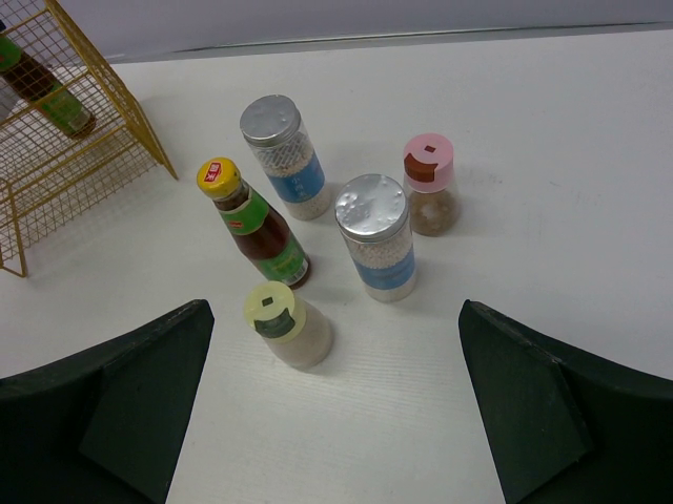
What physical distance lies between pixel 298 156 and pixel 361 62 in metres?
0.28

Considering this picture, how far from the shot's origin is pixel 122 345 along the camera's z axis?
9.9cm

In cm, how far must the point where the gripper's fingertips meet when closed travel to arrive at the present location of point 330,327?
29.5

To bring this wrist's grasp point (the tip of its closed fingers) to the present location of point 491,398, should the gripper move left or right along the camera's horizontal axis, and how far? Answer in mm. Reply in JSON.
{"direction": "right", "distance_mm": 45}

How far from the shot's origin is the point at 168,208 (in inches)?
22.29

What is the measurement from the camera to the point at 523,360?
0.10m

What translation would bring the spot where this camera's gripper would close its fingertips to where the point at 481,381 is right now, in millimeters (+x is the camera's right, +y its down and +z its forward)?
(45, 19, -24)

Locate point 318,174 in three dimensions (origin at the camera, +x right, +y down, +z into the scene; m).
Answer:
(-0.016, -0.084, 0.461)

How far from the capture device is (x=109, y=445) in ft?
0.28

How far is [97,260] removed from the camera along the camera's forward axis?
1.817ft

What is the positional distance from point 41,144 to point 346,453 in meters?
0.67

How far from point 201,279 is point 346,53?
0.40 m

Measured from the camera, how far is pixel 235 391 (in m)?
0.43

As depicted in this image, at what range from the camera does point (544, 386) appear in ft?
0.28

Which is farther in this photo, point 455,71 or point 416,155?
point 455,71

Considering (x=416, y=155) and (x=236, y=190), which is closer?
(x=236, y=190)

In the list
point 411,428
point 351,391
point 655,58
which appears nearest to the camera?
point 411,428

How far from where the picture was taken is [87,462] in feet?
0.26

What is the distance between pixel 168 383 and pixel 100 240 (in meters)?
0.53

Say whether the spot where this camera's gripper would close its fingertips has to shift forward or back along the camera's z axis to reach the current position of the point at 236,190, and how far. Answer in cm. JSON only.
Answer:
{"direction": "forward", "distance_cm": 17.7}

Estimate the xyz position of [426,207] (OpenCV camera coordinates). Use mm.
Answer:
(95, -44, 422)

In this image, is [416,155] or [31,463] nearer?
[31,463]

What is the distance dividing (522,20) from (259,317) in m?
0.57

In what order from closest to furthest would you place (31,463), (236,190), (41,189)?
(31,463)
(236,190)
(41,189)

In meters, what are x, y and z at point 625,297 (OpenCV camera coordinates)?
(0.274, 0.044, 0.384)

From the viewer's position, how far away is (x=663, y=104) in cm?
46.8

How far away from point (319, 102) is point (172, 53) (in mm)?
371
